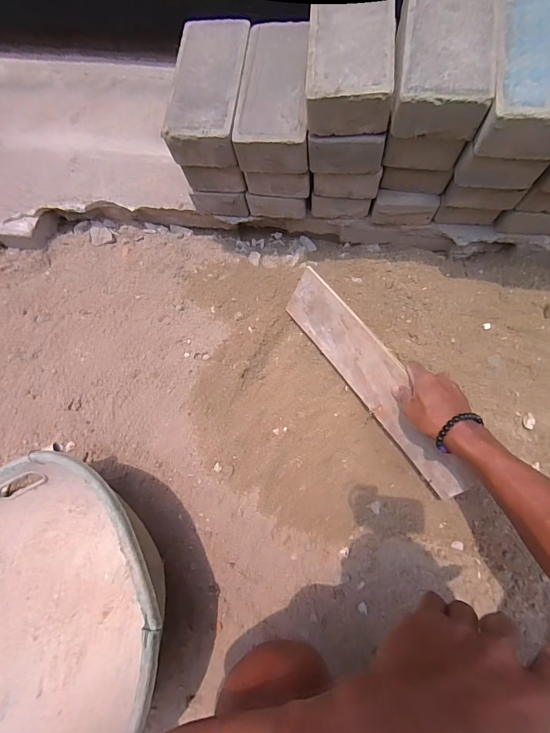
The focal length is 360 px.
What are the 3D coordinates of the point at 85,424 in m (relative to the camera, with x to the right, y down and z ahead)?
(-0.338, 0.104, 0.643)

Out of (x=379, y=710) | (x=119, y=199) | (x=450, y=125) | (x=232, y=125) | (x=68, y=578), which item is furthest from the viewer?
(x=119, y=199)

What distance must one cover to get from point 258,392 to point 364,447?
20.2 centimetres

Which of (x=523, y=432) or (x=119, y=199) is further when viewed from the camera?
(x=119, y=199)

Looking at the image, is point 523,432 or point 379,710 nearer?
point 379,710

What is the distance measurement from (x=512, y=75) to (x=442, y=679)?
22.23 inches

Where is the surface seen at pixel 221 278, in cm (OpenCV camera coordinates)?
(-10.8, -17.8, 72.9)

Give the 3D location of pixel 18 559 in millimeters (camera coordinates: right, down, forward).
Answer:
(-400, 301, 563)

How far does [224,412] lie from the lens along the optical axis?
0.630 meters

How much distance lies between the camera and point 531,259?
648 mm

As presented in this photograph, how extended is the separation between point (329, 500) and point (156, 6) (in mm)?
953

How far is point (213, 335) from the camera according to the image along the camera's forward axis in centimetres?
69.3

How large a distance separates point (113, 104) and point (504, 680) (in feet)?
3.388

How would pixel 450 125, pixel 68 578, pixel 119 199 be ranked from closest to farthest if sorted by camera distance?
pixel 450 125 → pixel 68 578 → pixel 119 199

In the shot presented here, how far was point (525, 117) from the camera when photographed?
0.400 m

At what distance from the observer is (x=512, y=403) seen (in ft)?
1.934

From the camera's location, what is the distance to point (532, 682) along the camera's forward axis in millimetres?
201

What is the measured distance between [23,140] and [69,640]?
931 millimetres

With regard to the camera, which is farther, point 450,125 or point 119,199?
point 119,199

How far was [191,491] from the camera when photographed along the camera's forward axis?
1.970 feet

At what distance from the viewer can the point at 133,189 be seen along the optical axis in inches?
28.67

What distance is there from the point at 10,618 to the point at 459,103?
36.04 inches

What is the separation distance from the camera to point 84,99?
77.4 cm
